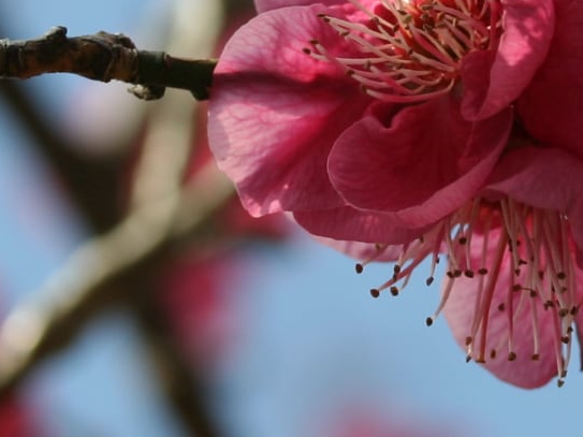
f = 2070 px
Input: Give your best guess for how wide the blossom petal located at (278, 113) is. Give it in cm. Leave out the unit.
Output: 1.3
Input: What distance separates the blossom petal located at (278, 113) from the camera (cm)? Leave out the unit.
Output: 13.2
